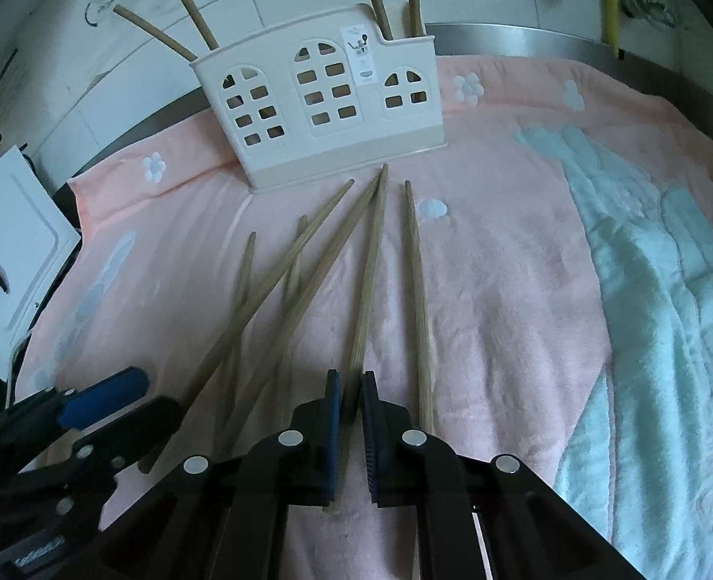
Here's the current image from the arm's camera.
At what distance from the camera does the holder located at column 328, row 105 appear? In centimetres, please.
The distance between the lens and the holder located at column 328, row 105 is 21 centimetres.
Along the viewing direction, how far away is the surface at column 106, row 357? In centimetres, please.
The range from the camera to the surface at column 106, row 357 is 18 centimetres.
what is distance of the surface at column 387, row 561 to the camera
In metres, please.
Measured from the camera, the surface at column 387, row 561 is 0.08 metres away.
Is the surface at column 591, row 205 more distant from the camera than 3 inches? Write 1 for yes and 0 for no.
1
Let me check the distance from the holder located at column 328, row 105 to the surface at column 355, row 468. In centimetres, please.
Going straight from the holder located at column 328, row 105 to the surface at column 355, row 468 covers 24 centimetres.
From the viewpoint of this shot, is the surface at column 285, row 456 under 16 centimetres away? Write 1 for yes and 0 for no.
1
